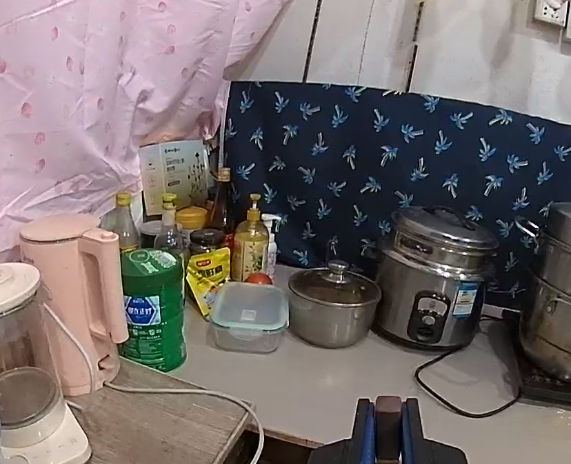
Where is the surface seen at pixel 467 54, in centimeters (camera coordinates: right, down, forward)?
(45.1, -49.3, 98.8)

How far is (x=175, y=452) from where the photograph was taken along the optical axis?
48.1 cm

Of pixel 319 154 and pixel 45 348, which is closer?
pixel 45 348

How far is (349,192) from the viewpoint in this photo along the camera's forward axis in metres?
1.09

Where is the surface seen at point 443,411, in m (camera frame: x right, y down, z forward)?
(0.259, 0.299, 0.628)

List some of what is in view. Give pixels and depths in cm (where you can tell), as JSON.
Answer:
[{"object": "pink kettle", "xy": [76, 301], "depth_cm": 53.6}, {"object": "counter", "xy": [358, 391]}, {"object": "rice cooker", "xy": [432, 286], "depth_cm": 76.3}, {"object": "blender", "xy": [14, 362]}]

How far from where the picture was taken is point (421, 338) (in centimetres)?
78.7

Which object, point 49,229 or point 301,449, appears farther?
point 301,449

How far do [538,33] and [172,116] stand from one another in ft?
3.14

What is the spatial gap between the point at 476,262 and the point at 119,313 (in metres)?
0.64

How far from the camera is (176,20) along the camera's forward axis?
2.697 ft

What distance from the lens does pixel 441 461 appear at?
0.08 m

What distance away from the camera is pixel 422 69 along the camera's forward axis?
3.408ft

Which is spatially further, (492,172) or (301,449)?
(492,172)

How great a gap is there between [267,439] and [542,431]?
1.531 ft

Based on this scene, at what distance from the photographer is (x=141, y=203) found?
0.99 metres

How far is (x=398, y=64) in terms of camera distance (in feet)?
3.47

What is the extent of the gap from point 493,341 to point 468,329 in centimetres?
13.9
